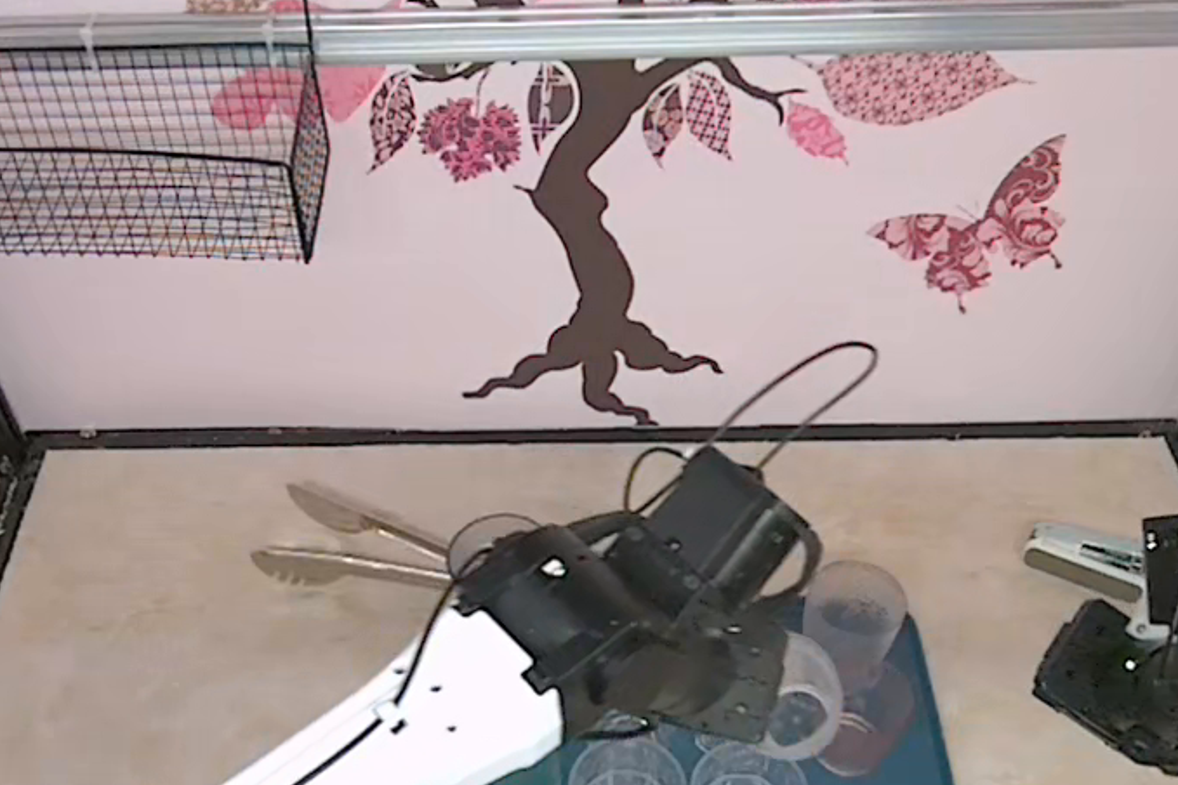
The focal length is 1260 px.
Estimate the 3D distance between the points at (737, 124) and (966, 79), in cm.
18.4
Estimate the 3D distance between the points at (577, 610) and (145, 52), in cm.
64.5
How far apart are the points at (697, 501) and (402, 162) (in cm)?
60.2
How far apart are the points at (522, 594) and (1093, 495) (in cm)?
85.2
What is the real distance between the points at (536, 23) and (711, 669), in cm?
55.9
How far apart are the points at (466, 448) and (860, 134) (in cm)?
46.1
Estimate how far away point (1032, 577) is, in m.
1.127
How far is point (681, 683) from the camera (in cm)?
60.3
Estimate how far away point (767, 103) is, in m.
1.025
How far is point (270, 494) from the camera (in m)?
1.193
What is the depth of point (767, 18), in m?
0.948
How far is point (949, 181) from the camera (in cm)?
108.1
